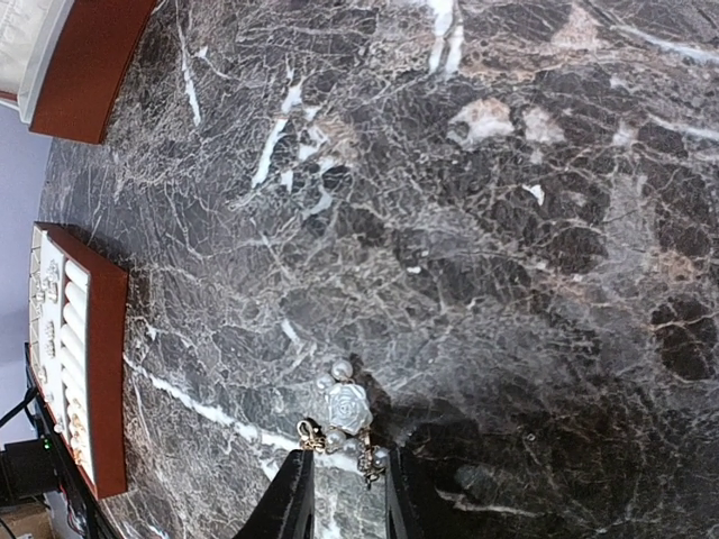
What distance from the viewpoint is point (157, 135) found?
176mm

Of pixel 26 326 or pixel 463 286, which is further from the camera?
pixel 26 326

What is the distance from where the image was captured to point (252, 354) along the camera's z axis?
0.422 ft

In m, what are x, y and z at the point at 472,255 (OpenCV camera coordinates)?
(0.029, -0.004, 0.088)

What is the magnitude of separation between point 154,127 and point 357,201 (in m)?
0.14

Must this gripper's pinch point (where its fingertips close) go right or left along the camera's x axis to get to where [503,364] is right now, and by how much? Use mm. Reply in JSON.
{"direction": "right", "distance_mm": 35}

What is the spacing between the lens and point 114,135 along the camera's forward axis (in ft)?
0.71

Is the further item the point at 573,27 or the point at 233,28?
the point at 233,28

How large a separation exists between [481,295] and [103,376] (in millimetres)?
205

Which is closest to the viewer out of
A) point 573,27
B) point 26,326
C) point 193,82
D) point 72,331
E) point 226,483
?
point 573,27

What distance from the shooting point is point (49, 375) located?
0.782 ft

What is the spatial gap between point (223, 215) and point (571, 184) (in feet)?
0.38

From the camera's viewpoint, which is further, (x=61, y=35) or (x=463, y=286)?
(x=61, y=35)

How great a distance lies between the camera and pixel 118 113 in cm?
21.6

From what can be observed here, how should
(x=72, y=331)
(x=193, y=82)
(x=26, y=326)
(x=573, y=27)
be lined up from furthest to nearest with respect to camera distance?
1. (x=26, y=326)
2. (x=72, y=331)
3. (x=193, y=82)
4. (x=573, y=27)

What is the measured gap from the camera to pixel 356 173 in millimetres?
106

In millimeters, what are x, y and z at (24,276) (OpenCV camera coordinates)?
(-454, 9, 405)

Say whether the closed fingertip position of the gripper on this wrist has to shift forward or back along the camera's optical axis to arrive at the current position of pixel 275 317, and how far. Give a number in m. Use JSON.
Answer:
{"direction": "forward", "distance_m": 0.029}

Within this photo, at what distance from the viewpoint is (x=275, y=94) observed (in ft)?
0.41

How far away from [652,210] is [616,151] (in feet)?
0.05

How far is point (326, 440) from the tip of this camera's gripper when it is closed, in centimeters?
1.6

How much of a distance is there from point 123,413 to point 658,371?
25.4 cm

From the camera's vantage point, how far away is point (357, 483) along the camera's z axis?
0.10 metres

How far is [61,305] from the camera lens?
0.21m

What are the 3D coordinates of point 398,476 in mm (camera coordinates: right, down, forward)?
(11, 46, 78)

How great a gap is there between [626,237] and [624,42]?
48 mm

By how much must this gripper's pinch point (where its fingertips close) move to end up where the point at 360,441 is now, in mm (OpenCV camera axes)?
(3, -4, 8)
